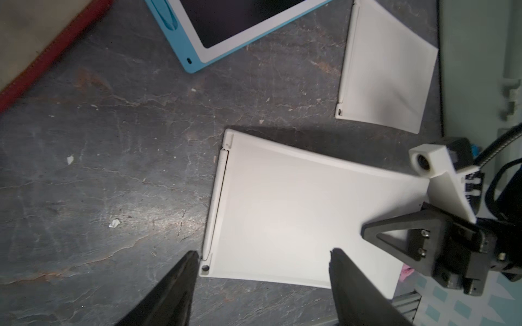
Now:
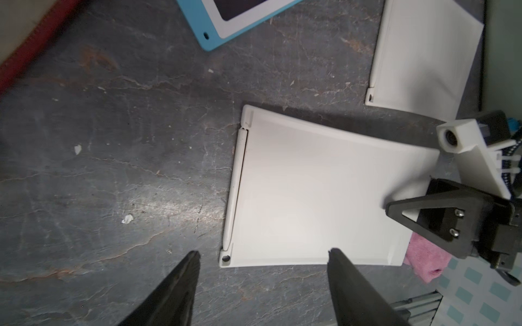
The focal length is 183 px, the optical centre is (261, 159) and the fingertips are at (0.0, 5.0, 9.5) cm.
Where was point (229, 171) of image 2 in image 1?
[211, 179]
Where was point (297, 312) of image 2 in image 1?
[279, 312]
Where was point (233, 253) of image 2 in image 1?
[212, 263]
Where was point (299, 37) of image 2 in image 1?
[273, 61]
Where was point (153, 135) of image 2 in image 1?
[140, 146]
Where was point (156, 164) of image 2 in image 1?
[143, 172]
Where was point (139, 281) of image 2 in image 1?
[123, 282]
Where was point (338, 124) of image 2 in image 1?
[311, 136]
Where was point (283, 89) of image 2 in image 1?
[260, 105]
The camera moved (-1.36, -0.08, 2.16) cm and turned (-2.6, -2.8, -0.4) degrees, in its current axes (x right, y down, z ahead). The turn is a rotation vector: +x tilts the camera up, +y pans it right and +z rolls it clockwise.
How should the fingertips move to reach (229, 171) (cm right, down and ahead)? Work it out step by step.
In image 1: (211, 179)
Lens distortion: small
Corrected for the turn = (211, 179) rotated by (2.6, 2.8, 0.4) degrees = (221, 170)
Disparity in x = 221 − 229 = -8 px, too small to triangulate
Estimated depth ≈ 17.9 cm
Right of the camera = (x − centre x) × depth / focal length = (229 − 261) × 17.9 / 183 = -3.1 cm
Down from the camera = (y − centre y) × depth / focal length = (171 − 159) × 17.9 / 183 = 1.2 cm
From the fingertips = (right, down, depth) − fingertips = (-3.1, 1.2, 17.9) − (0.0, 5.0, 9.5) = (-3.1, -3.8, 8.4) cm
If I closed now, would that point be between the fingertips? no
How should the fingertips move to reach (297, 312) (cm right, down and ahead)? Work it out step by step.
In image 1: (279, 312)
Lens distortion: small, but non-square pixels can throw off triangulation
Estimated depth ≈ 27.1 cm
Right of the camera ≈ 5.4 cm
Down from the camera ≈ 21.3 cm
From the fingertips = (right, down, depth) − fingertips = (5.4, 21.3, 27.1) − (0.0, 5.0, 9.5) = (5.4, 16.3, 17.6) cm
If I closed now, would that point be between the fingertips? no
